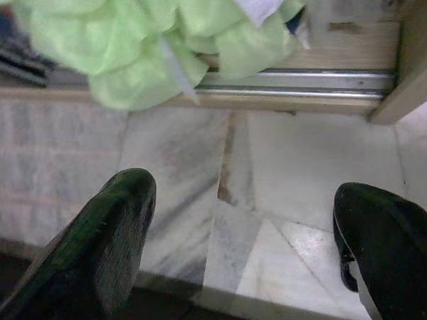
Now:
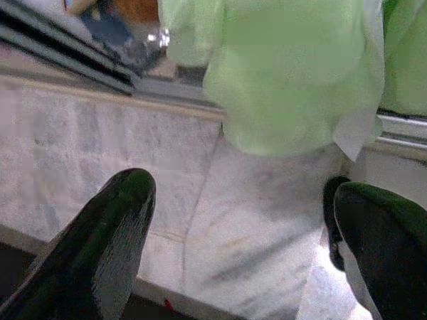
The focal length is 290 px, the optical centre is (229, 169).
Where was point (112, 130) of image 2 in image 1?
[42, 124]
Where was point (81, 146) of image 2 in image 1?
[17, 142]
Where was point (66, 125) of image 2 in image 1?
[3, 125]
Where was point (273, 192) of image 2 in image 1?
[176, 158]
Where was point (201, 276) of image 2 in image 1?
hidden
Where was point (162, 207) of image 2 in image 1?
[88, 186]
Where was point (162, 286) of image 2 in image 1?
hidden
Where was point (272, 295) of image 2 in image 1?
[184, 250]
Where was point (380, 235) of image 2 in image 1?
on the gripper
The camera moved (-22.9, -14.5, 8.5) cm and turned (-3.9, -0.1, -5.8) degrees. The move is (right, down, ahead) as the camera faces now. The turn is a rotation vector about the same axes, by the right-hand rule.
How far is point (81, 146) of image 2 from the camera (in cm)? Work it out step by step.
Match in image 1: (17, 142)
Lens distortion: small
With the camera's turn undone = (17, 142) rotated by (3.9, 0.1, 5.8) degrees = (20, 100)
Disparity in x = 20 - 81 = -61 px
Pixels from centre = 20 - 229 = -209 px
Depth = (focal length * move right - pixels from centre * move ahead) / disparity = (290 * (-22.9) - (-209) * 8.5) / (-61) = (-6641 - (-1776.5)) / (-61) = -4864.5 / (-61) = 79.7 cm
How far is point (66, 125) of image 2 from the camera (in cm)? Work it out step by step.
Match in image 1: (3, 125)
Lens distortion: small
With the camera's turn undone = (3, 125) rotated by (3.9, 0.1, 5.8) degrees = (7, 82)
Disparity in x = 7 - 66 = -59 px
Pixels from centre = 7 - 229 = -222 px
Depth = (focal length * move right - pixels from centre * move ahead) / disparity = (290 * (-22.9) - (-222) * 8.5) / (-59) = (-6641 - (-1887)) / (-59) = -4754 / (-59) = 80.6 cm
